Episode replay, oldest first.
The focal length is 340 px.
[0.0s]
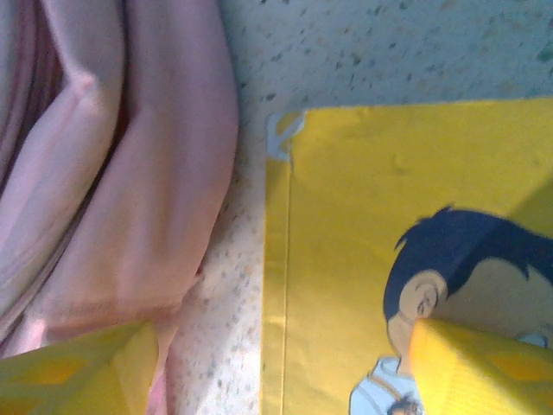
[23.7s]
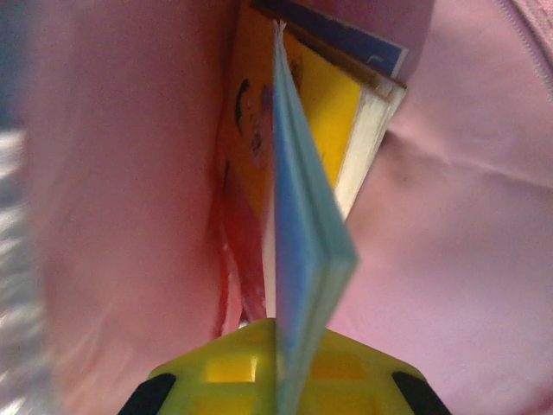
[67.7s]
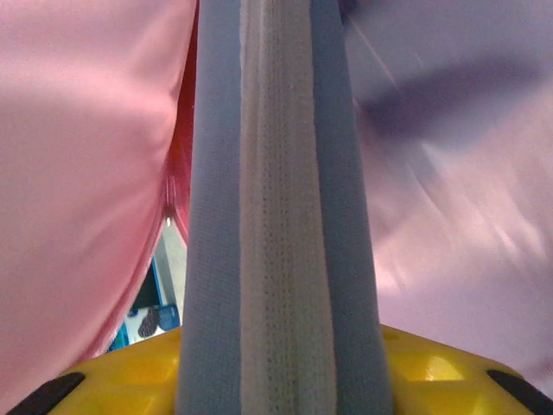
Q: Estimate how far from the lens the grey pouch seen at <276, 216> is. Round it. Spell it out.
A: Six centimetres
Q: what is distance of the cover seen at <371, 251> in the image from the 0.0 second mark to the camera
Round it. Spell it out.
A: Ten centimetres
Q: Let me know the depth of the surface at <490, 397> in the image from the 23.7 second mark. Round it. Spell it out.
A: Seventeen centimetres
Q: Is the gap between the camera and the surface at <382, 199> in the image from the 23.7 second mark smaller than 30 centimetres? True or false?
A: True
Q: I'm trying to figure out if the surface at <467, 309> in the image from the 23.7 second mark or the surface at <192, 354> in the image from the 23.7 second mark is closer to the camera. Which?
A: The surface at <192, 354> in the image from the 23.7 second mark
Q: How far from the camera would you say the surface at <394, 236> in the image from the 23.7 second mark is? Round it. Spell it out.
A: Twenty centimetres
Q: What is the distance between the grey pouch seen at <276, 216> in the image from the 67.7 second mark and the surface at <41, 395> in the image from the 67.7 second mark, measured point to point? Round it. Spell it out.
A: Five centimetres
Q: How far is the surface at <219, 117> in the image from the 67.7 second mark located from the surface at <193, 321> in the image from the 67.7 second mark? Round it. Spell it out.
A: Four centimetres
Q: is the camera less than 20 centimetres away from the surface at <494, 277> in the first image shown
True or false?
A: True
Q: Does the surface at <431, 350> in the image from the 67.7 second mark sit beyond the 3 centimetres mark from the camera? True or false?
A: True
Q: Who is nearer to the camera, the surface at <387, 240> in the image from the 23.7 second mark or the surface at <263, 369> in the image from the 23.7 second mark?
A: The surface at <263, 369> in the image from the 23.7 second mark
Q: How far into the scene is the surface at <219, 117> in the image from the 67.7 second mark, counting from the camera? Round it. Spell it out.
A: Seven centimetres
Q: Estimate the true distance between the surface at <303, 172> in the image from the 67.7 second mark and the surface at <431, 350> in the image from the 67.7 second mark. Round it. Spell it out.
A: Five centimetres
